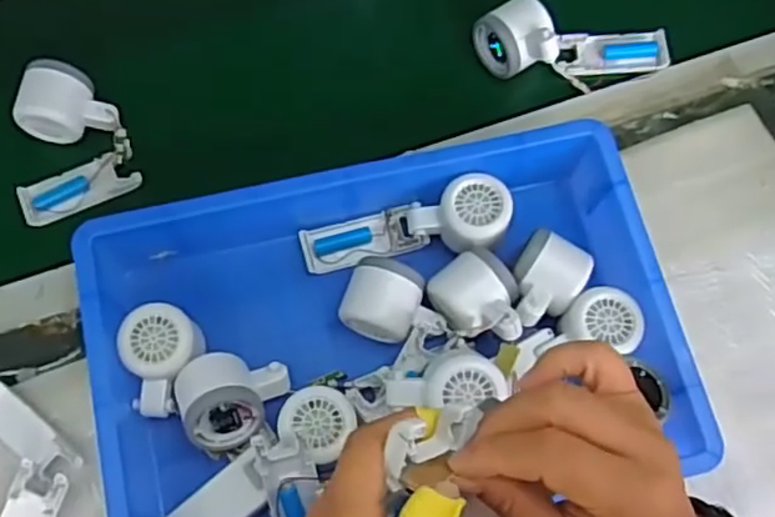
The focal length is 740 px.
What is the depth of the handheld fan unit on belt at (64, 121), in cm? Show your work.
Edges: (41, 59), (41, 228)
True size: about 15.1 cm
Size in pixels = 228 - 59 = 169 px
Depth = focal length * true size / size in pixels = 740 * 15.1 / 169 = 66.1 cm
